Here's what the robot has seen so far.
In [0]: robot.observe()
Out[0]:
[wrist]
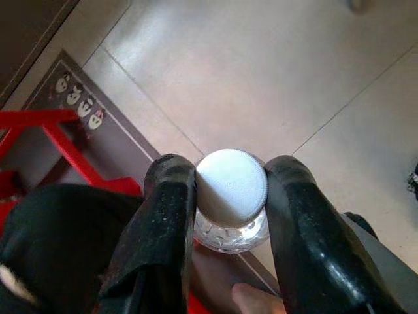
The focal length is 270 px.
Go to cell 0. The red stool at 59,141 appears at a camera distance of 0.657 meters.
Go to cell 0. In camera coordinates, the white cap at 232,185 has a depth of 0.089 meters.
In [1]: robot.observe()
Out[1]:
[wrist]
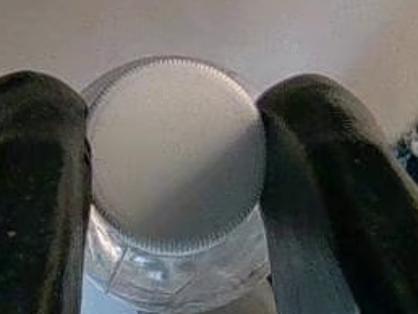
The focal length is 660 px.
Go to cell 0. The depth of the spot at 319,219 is 0.059 meters.
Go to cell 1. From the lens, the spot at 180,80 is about 0.098 meters away.
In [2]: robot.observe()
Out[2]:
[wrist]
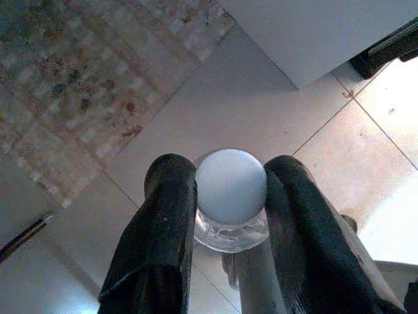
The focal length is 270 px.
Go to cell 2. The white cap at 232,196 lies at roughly 0.094 meters from the camera.
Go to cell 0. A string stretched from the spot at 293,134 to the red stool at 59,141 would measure 0.578 meters.
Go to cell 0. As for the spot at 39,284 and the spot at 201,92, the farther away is the spot at 201,92.
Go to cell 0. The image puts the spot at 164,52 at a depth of 0.692 meters.
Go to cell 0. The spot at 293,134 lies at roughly 0.630 meters from the camera.
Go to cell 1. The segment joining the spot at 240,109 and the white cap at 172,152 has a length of 0.012 meters.
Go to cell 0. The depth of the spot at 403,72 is 0.579 meters.
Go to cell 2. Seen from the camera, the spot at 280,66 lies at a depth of 0.633 meters.
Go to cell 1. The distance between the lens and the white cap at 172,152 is 0.095 meters.
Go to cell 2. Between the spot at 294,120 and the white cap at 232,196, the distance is 0.596 meters.
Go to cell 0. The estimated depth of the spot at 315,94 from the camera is 0.617 meters.
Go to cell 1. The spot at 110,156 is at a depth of 0.093 meters.
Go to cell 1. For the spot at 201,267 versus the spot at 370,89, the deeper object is the spot at 370,89.
